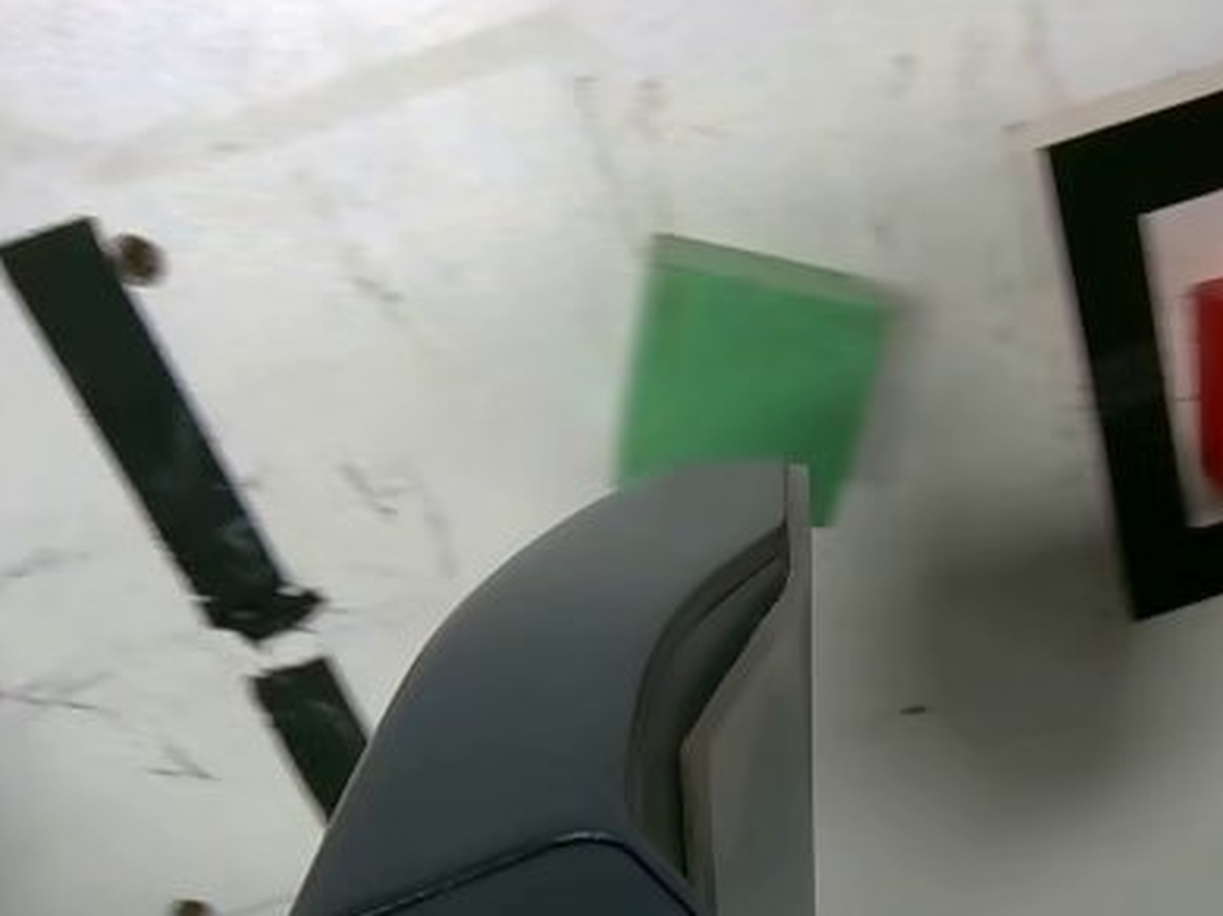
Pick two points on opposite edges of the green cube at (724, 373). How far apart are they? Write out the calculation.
True size ≈ 4.0 cm
Edges: (637, 353), (862, 407)
Size in pixels = √((862 − 637)² + (407 − 353)²) = 231 px
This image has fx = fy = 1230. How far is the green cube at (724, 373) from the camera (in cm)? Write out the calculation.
Depth = focal length × true size ÷ size in pixels = 1230 × 4.0 ÷ 231 = 21.3 cm
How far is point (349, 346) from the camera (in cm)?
24.0
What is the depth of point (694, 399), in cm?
21.3
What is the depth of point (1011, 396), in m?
0.260
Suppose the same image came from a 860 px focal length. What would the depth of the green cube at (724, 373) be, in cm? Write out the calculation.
Depth = focal length × true size ÷ size in pixels = 860 × 4.0 ÷ 231 = 14.9 cm
